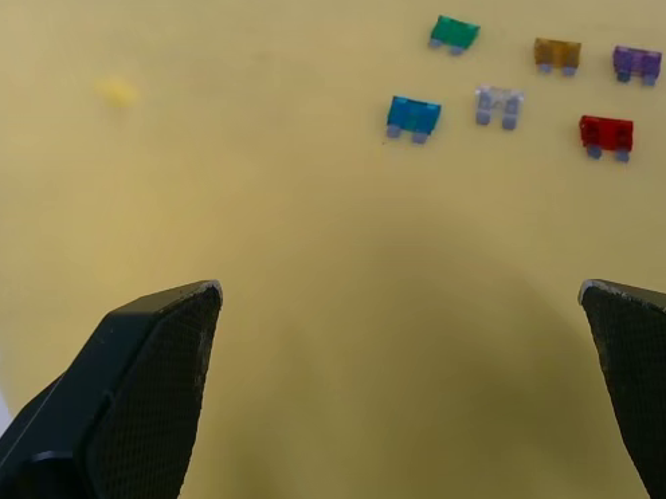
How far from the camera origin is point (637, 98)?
0.664 ft

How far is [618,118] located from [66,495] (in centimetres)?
21.0

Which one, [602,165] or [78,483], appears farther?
[602,165]

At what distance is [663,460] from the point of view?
0.241 feet

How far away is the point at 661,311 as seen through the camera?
0.075 metres

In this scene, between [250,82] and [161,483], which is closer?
[161,483]

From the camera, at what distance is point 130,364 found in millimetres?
65

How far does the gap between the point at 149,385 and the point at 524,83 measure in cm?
19.2

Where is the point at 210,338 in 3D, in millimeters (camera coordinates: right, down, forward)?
(-23, 17, 99)

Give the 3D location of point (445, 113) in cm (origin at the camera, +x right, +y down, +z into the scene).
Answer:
(4.3, -5.2, 20.3)

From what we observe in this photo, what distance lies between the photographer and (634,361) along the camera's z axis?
8.3 cm

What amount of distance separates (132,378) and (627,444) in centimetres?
7.7

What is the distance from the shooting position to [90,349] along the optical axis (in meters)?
0.068

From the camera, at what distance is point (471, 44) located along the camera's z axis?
0.226 m

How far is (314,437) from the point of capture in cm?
11.5

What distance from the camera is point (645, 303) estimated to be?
0.260 ft

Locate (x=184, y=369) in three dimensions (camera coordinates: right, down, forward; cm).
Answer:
(-2.3, 1.9, 8.2)

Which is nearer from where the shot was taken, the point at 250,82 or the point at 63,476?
the point at 63,476

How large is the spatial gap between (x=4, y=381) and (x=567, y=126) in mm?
206

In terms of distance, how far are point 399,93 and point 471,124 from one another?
0.032m

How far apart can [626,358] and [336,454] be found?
6.1 centimetres
